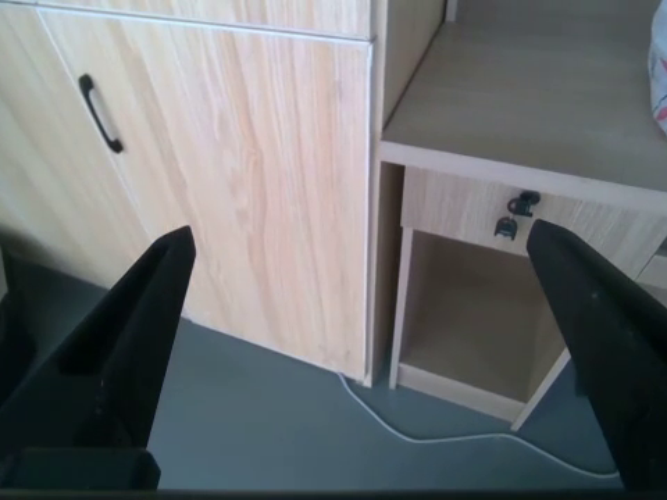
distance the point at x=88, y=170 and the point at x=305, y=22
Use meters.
The segment joining the point at x=88, y=170 and the point at x=305, y=22 has a length of 0.494 meters.

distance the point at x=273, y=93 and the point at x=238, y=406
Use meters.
The segment joining the point at x=273, y=93 and the point at x=238, y=406 has a length of 0.730 meters.

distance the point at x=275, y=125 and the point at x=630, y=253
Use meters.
The segment joining the point at x=275, y=125 and the point at x=630, y=253 has a length of 0.438 meters.

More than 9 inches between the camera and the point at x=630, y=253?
yep

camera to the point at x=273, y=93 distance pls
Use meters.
The point at x=273, y=93 lies at roughly 0.521 meters from the camera.

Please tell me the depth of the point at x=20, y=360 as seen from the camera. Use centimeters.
The depth of the point at x=20, y=360 is 100.5 centimeters.

